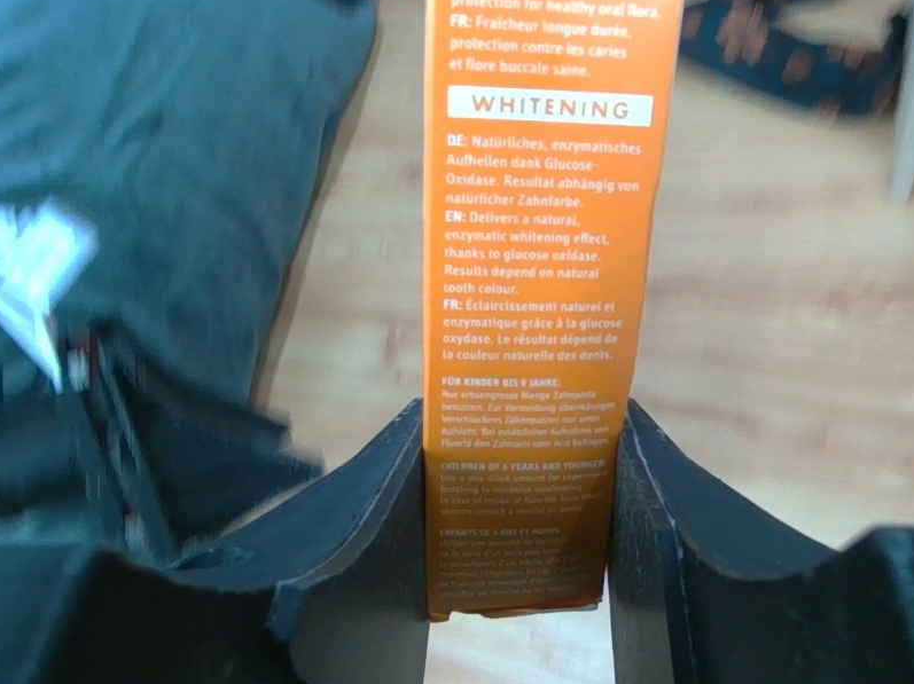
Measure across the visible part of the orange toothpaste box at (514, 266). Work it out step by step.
Actual span ≈ 3.2 cm
Endpoints: (426, 264), (646, 269)
Span in the image = √((646 - 426)² + (269 - 264)²) = 220 px
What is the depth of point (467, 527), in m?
0.120
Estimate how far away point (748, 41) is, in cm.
61.1
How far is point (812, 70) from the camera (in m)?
0.595
